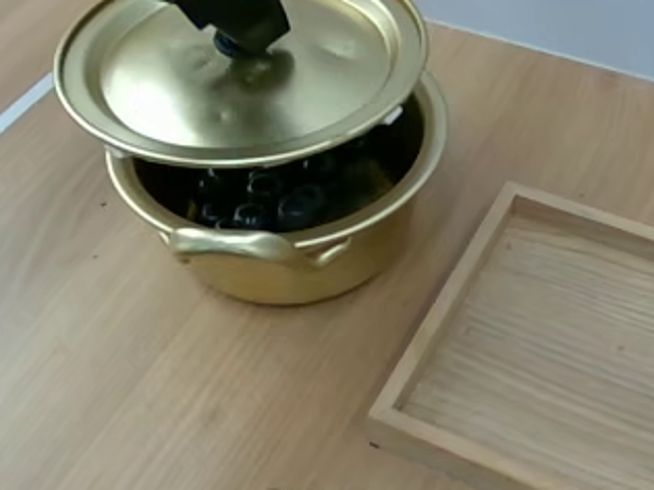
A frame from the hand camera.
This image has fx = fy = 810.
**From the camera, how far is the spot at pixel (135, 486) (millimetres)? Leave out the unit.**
358

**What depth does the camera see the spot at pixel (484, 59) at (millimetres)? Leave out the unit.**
538

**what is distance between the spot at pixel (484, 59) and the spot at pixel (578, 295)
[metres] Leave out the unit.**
0.209

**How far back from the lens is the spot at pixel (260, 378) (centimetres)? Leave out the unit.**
38.9

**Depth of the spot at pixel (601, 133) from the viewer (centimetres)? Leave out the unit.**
48.0

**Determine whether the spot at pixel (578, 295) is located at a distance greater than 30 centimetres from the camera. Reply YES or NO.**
YES

